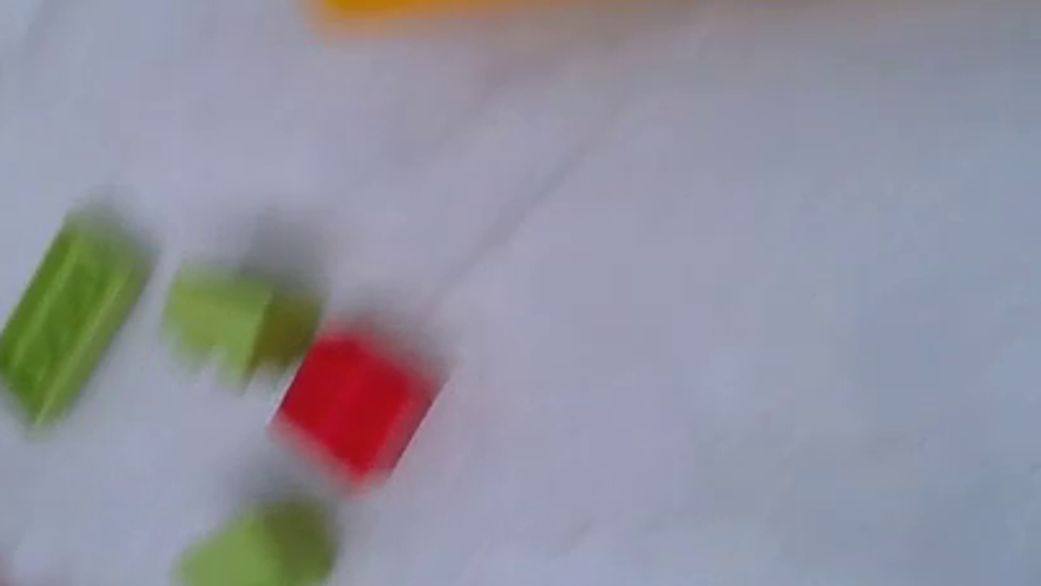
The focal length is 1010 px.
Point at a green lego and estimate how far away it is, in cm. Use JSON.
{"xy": [88, 282], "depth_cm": 31.9}
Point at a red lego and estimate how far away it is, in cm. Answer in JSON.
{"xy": [354, 403], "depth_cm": 26.5}
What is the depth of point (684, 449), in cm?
24.5
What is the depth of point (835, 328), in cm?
23.0
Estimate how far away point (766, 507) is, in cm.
23.7
